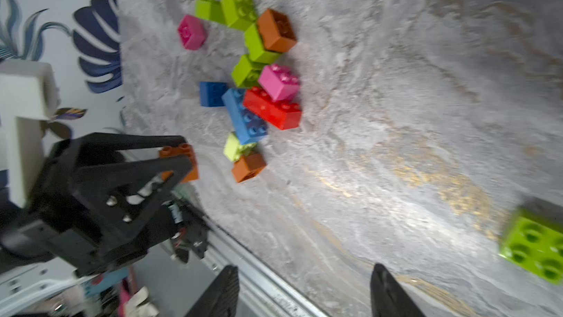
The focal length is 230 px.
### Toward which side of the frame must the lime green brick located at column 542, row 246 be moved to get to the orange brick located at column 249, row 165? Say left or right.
left

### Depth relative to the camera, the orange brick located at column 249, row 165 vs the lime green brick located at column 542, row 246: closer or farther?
farther

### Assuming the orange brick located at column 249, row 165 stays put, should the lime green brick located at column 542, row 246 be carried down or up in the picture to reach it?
up

